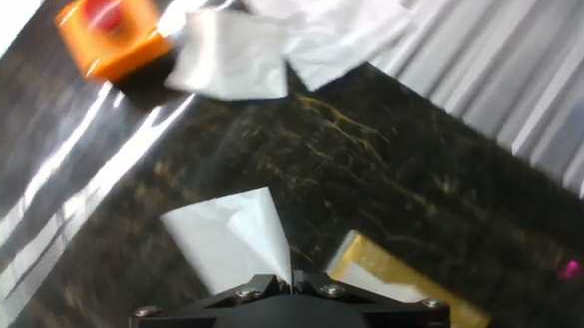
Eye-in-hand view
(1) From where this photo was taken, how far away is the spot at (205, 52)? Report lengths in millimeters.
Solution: 477 millimeters
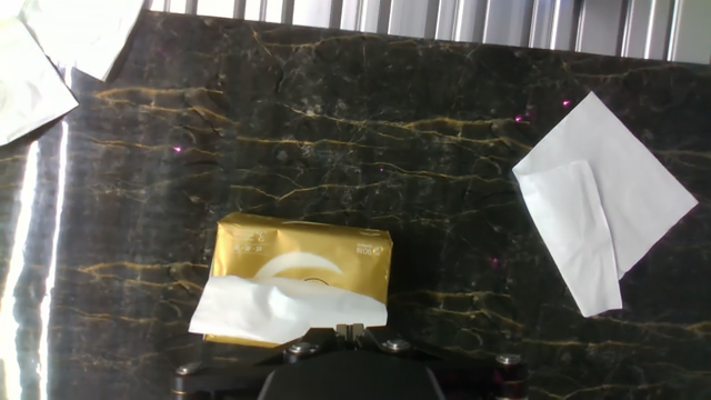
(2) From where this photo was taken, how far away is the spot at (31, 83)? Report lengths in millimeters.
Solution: 414 millimeters
